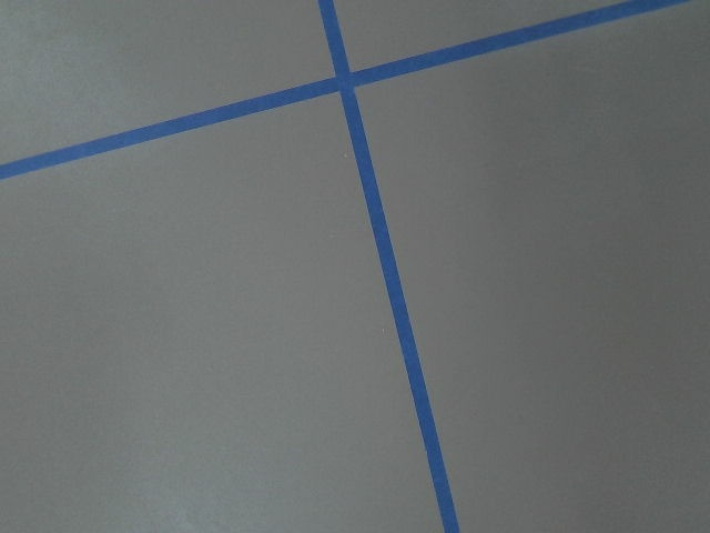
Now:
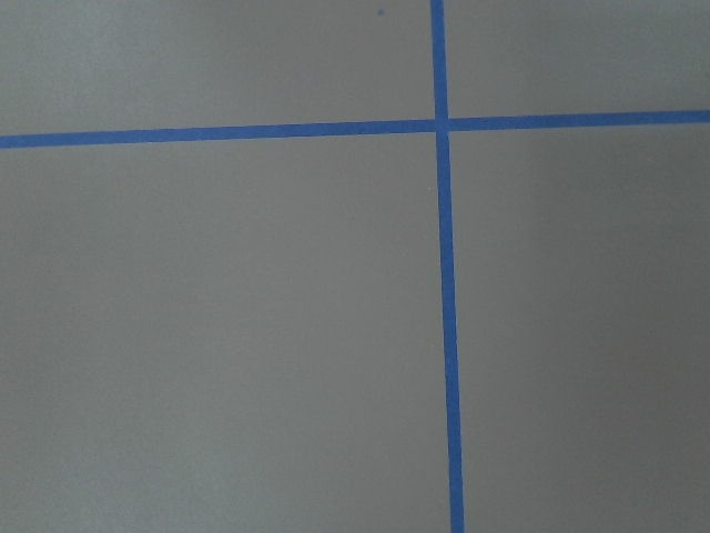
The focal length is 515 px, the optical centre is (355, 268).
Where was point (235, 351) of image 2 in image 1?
[204, 357]
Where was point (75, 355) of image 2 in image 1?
[42, 375]
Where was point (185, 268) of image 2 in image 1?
[145, 276]
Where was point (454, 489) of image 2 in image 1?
[440, 481]
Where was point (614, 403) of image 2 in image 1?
[600, 380]
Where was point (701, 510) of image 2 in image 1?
[700, 484]
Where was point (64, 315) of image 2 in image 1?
[27, 335]
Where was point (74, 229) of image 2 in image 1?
[29, 245]
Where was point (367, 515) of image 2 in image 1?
[353, 515]
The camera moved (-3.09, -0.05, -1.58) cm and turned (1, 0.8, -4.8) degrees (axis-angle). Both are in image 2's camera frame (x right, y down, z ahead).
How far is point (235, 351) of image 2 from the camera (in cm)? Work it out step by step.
Match in image 1: (204, 357)
Lens distortion: small
Corrected for the turn = (204, 357) rotated by (-1, -0.8, 4.8) degrees = (188, 353)
Disparity in x = 188 − 235 = -47 px
Pixels from centre = 188 − 355 = -167 px
Depth = (focal length × move right − pixels from centre × move ahead) ÷ disparity = (515 × (-3.09) − (-167) × (-1.58)) ÷ (-47) = (-1591.35 − 263.86) ÷ (-47) = -1855.21 ÷ (-47) = 39.5 cm
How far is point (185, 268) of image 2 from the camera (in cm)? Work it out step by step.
Match in image 1: (145, 276)
Lens distortion: small
Corrected for the turn = (145, 276) rotated by (-1, -0.8, 4.8) degrees = (136, 267)
Disparity in x = 136 − 185 = -49 px
Pixels from centre = 136 − 355 = -219 px
Depth = (focal length × move right − pixels from centre × move ahead) ÷ disparity = (515 × (-3.09) − (-219) × (-1.58)) ÷ (-49) = (-1591.35 − 346.02) ÷ (-49) = -1937.37 ÷ (-49) = 39.5 cm
